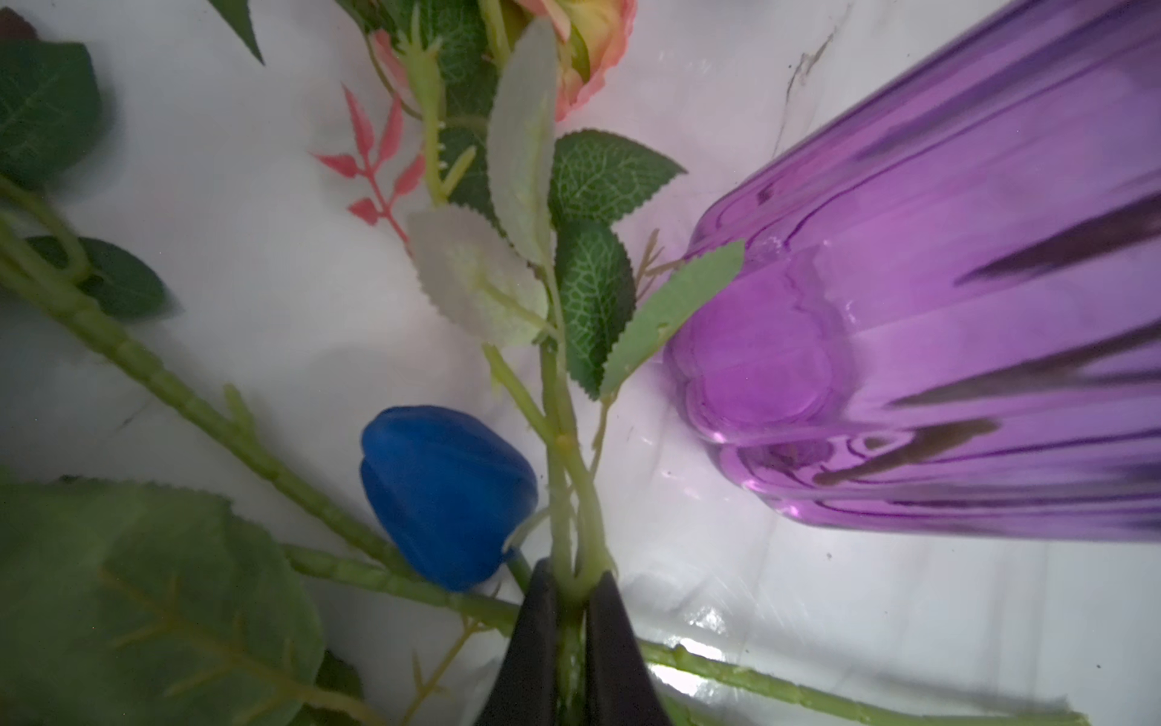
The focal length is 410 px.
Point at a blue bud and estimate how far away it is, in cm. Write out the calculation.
Location: (449, 482)
Edge pixels: (364, 429), (504, 540)
Apparent size = sqrt((504 - 364)^2 + (540 - 429)^2) = 179 px
Real size ≈ 3.7 cm
Distance from the camera = focal length * real size / apparent size = 410 * 3.7 / 179 = 8.5 cm
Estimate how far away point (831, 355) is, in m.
0.08
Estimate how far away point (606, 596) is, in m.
0.08
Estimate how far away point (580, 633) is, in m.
0.08
